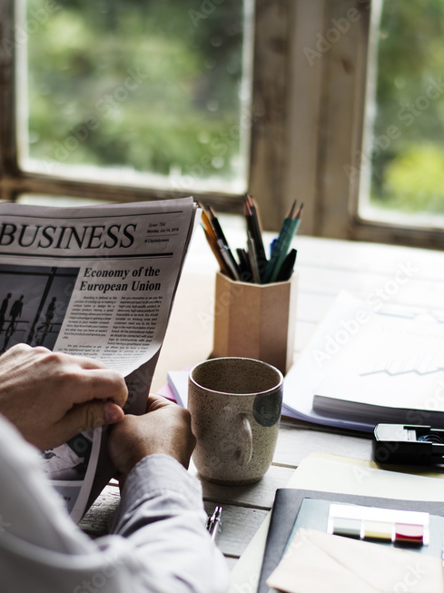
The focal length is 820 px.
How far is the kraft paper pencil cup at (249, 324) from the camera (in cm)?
109.0
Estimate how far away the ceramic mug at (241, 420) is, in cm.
84.7
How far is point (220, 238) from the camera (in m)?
1.081
